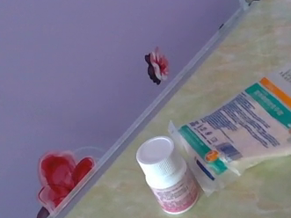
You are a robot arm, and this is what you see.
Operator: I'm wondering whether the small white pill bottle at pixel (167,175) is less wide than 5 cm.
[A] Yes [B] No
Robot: [A]
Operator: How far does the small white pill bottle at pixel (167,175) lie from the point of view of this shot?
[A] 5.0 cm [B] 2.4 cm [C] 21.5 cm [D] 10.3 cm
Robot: [C]
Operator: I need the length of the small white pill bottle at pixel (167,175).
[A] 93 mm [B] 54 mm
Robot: [B]
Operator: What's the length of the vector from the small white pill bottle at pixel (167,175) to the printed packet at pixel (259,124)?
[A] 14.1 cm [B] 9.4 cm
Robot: [B]
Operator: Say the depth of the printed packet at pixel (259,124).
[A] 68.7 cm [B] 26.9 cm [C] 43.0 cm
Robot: [B]
